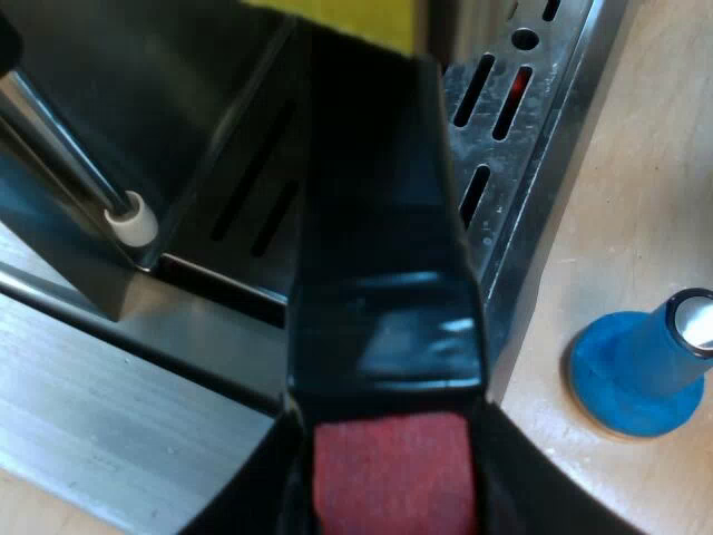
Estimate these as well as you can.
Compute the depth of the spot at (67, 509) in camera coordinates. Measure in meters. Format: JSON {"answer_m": 0.265}
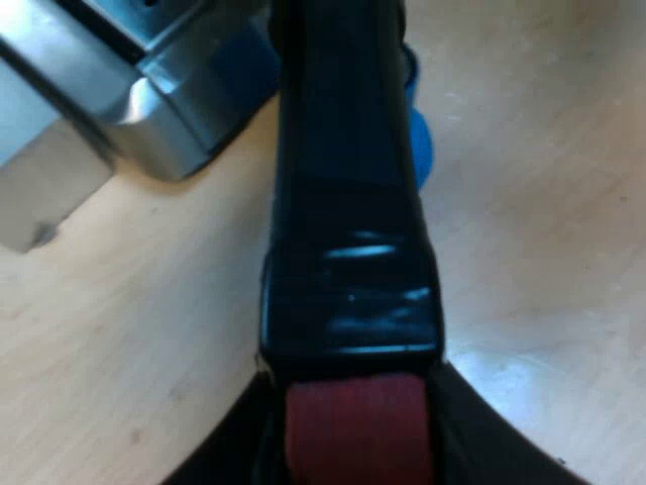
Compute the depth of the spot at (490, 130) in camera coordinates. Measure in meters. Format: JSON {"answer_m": 0.270}
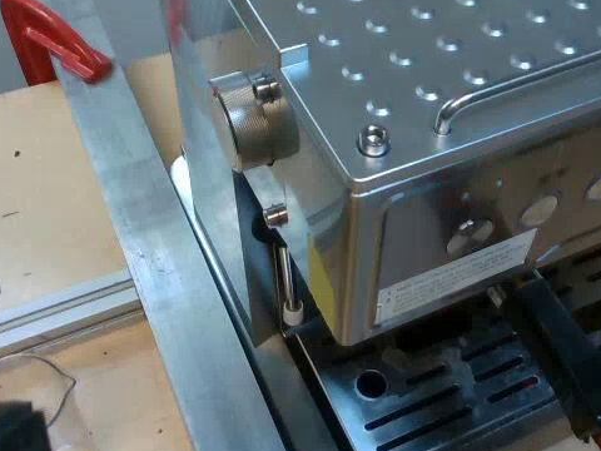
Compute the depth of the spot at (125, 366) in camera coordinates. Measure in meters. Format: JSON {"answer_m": 0.552}
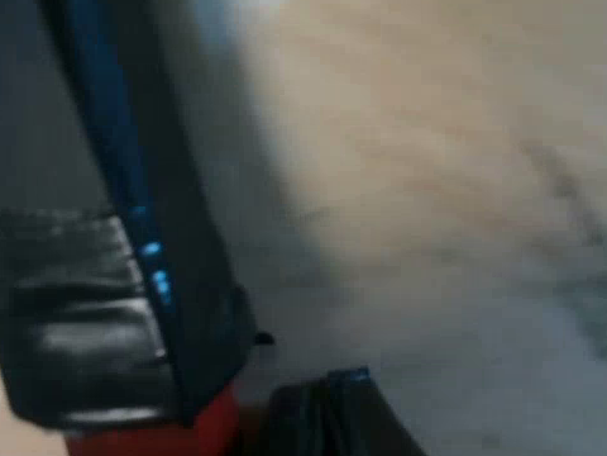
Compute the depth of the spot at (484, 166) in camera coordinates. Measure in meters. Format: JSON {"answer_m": 0.102}
